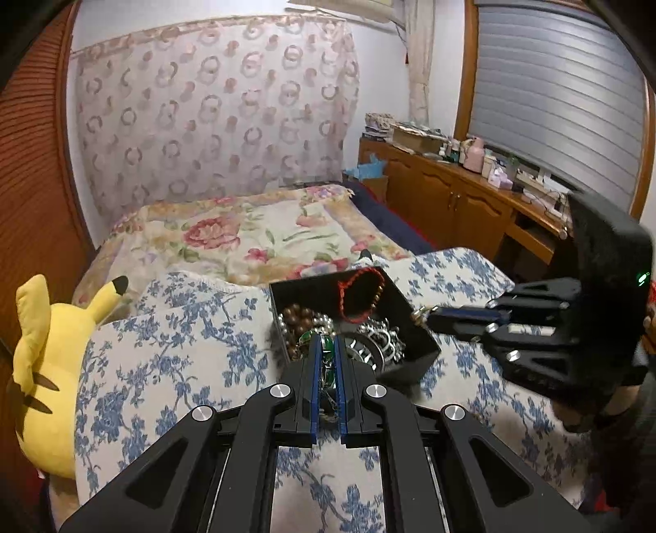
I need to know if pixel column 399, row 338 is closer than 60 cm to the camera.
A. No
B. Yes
B. Yes
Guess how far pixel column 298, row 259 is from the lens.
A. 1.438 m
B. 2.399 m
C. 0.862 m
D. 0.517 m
C. 0.862 m
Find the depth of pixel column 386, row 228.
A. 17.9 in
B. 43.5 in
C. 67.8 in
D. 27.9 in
B. 43.5 in
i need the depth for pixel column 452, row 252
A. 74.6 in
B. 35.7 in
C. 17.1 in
C. 17.1 in
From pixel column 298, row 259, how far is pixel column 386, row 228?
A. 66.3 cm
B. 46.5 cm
B. 46.5 cm
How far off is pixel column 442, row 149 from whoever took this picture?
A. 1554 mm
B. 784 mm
A. 1554 mm
